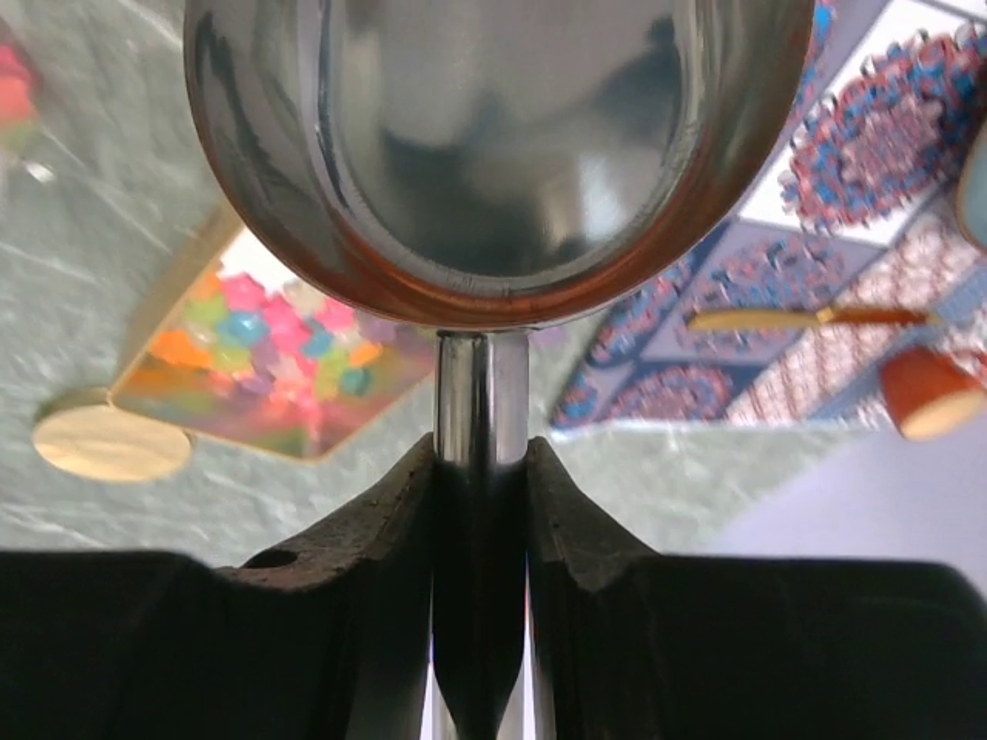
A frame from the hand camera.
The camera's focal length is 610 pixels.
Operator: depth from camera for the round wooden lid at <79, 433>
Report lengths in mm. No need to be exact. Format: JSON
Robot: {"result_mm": 348}
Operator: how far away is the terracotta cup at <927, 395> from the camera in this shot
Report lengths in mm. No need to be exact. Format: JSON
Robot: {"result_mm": 441}
